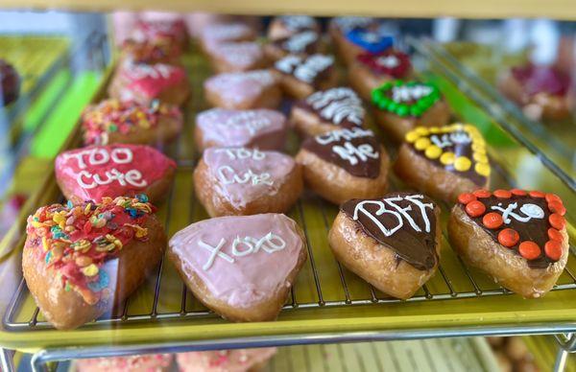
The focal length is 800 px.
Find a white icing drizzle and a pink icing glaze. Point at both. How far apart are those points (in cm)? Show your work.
White icing drizzle: at (248, 245), depth ~ 52.3 cm
Pink icing glaze: at (246, 267), depth ~ 51.0 cm
Difference in the image plane ~ 1.2 cm
Depth difference = 52.3 - 51.0 = 1.3 cm
Distance = sqrt(difference in the image plane**2 + depth difference**2) = sqrt(1.2**2 + 1.3**2) = 1.8 cm
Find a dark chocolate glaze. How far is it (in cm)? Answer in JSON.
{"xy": [404, 234], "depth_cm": 52.8}
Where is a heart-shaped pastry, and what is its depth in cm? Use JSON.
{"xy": [89, 257], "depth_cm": 49.0}
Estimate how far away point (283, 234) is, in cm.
53.9
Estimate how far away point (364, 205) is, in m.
0.549
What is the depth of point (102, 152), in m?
0.610
